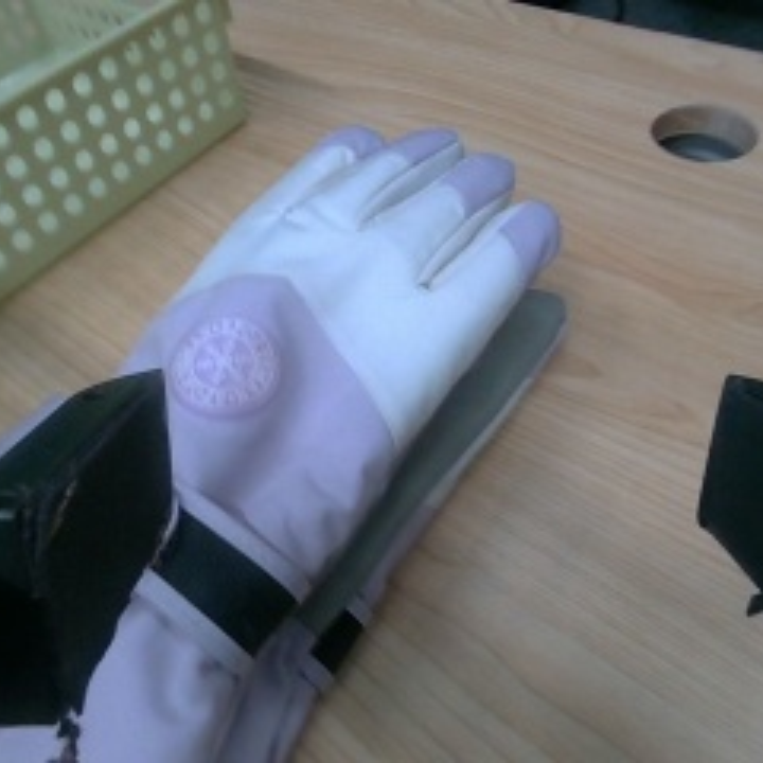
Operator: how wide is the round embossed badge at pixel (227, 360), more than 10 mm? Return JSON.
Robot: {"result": true}
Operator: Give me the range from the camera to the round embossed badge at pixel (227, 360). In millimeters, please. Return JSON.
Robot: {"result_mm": 184}
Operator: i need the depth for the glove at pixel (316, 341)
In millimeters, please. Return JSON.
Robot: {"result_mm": 195}
